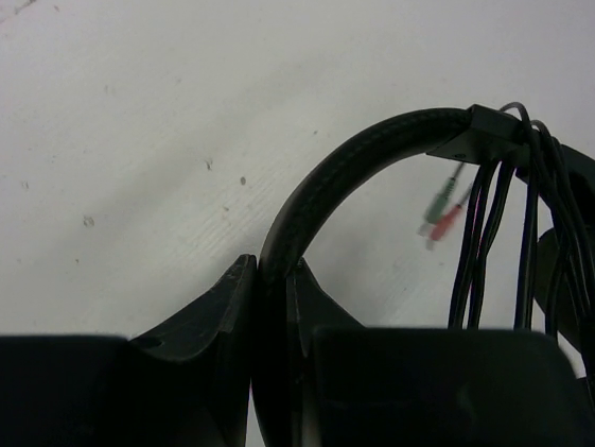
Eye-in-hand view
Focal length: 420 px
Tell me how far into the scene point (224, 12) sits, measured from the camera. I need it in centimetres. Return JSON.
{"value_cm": 30.6}
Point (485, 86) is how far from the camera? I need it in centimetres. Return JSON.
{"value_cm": 36.3}
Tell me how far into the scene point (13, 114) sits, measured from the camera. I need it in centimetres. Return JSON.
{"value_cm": 25.8}
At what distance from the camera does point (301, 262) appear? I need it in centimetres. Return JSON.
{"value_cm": 13.4}
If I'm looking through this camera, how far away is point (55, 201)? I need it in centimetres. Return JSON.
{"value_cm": 25.9}
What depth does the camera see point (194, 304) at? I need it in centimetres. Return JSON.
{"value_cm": 9.9}
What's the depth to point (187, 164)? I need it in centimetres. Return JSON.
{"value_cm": 28.5}
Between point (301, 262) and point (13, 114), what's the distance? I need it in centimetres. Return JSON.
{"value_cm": 23.7}
